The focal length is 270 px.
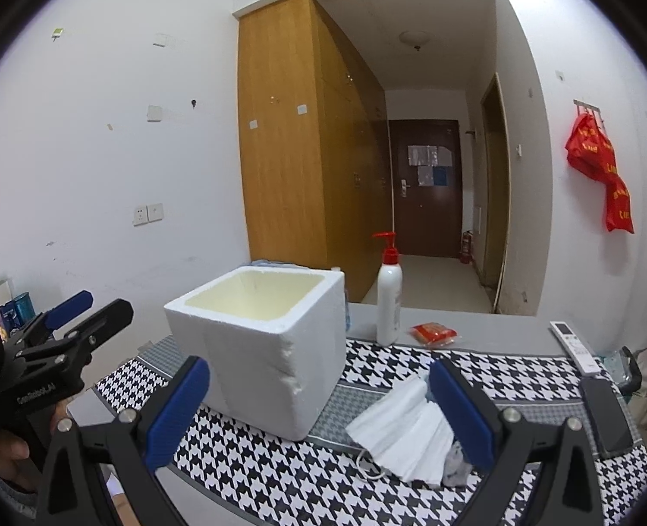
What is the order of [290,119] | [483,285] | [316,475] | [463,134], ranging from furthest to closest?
1. [463,134]
2. [483,285]
3. [290,119]
4. [316,475]

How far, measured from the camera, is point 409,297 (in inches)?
95.50

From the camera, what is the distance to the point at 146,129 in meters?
0.965

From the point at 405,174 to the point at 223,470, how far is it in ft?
12.856

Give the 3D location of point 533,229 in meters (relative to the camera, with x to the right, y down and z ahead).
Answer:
(1.226, -0.224, 1.179)

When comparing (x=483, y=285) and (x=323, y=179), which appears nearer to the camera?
(x=323, y=179)

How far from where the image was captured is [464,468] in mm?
182

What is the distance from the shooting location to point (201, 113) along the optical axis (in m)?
1.271

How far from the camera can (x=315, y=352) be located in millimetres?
276

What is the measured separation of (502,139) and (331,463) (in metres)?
2.892

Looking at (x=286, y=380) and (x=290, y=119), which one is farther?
(x=290, y=119)

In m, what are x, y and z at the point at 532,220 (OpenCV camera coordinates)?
(1.239, -0.279, 1.199)

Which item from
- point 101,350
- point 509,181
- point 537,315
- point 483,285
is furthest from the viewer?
point 483,285

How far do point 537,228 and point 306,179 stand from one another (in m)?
1.390

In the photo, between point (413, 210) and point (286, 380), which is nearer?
point (286, 380)

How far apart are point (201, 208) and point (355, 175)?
4.022ft

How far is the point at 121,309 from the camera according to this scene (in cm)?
13.1

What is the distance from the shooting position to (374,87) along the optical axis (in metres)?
2.692

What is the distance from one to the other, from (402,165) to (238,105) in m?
2.679

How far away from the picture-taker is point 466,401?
2.81 inches

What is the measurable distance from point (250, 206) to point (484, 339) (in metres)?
1.613

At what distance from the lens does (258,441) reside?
26.2cm

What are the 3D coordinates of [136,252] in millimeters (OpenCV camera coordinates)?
(-876, -65, 1022)
